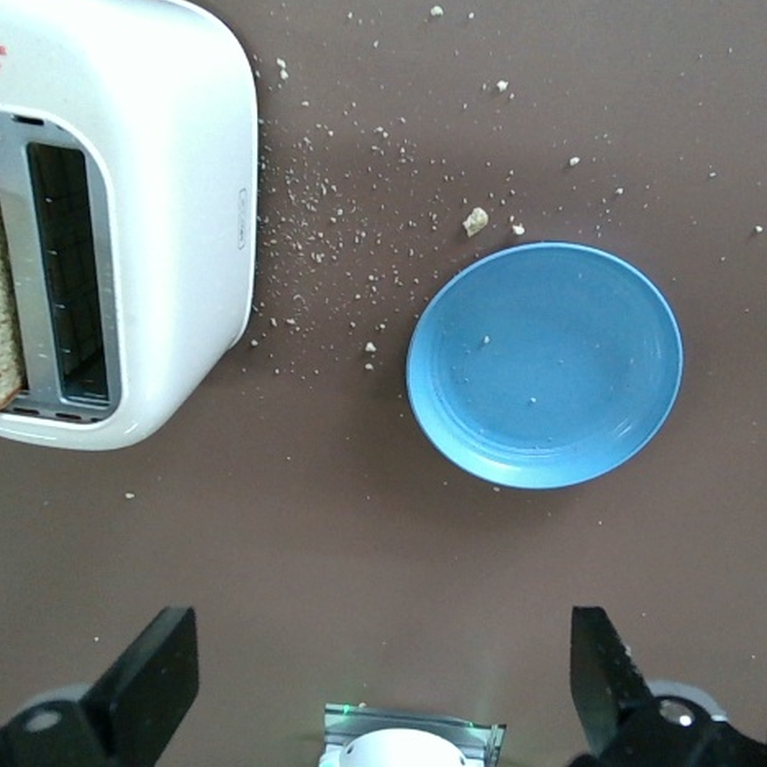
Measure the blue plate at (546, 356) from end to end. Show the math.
Actual span ≈ 19.5 cm
Edges: (451, 458), (638, 272)
Span in the image = √((638 - 451)² + (458 - 272)²) = 264 px
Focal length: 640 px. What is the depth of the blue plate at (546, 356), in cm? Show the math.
Depth = focal length × actual span / span in the image = 640 × 19.5 / 264 = 47.3 cm
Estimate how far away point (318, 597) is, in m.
0.60
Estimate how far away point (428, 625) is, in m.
0.61
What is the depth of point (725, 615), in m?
0.59
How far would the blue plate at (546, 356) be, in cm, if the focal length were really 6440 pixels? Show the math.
Depth = focal length × actual span / span in the image = 6440 × 19.5 / 264 = 475.7 cm
